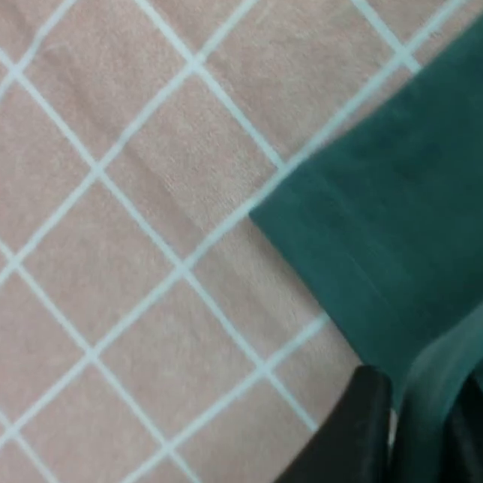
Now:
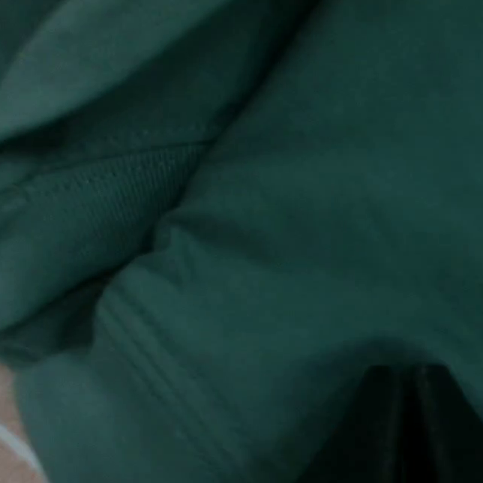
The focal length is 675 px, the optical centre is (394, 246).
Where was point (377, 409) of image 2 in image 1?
on the gripper
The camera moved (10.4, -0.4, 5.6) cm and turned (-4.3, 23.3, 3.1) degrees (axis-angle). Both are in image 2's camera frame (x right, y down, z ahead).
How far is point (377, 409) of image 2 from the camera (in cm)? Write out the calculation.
Same point in image 1: it moves with the camera, so can't triangulate
Estimated depth ~ 9.7 cm
